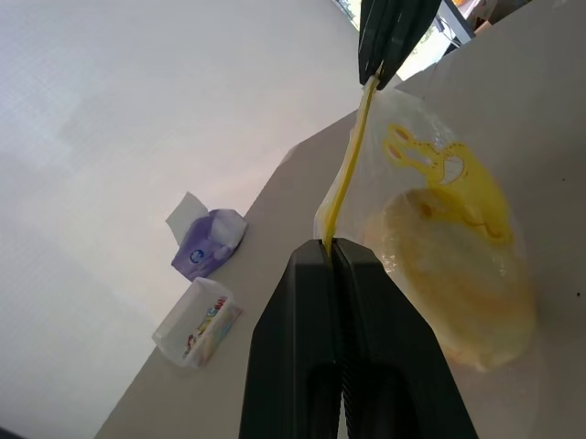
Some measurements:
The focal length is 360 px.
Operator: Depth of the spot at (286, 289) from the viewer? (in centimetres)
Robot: 7
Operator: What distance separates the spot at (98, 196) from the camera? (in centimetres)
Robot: 79
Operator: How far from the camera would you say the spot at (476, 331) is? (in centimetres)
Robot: 16
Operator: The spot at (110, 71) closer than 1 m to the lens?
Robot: yes
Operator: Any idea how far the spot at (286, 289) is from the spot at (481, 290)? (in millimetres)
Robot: 131
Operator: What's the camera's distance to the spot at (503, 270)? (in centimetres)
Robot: 18
